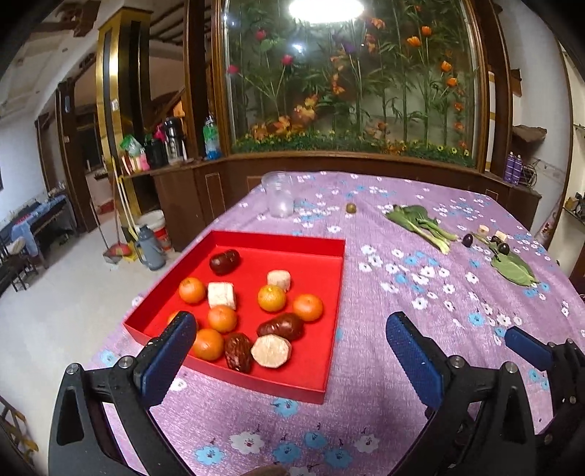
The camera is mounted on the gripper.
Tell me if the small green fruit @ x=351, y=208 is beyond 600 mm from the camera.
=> No.
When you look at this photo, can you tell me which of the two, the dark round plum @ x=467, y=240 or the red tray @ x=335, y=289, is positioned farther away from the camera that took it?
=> dark round plum
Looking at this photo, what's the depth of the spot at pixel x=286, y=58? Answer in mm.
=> 1049
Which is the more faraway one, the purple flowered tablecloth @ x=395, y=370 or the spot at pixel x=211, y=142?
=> spot at pixel x=211, y=142
